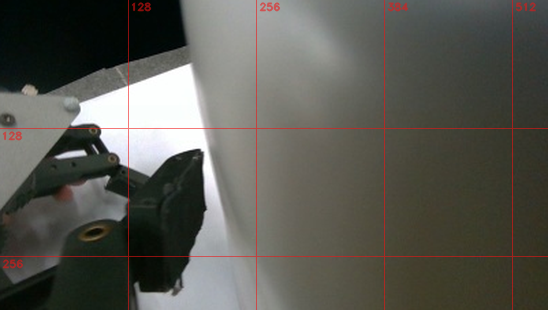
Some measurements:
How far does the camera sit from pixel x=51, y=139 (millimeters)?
120 mm
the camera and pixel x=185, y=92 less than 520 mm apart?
Yes
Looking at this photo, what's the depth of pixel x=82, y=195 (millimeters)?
228 mm
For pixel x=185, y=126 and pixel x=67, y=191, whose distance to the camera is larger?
Pixel x=185, y=126
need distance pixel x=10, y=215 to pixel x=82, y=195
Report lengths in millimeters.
48 mm
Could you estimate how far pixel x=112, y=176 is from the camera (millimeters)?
203 mm
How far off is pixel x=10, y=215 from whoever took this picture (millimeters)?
214 mm
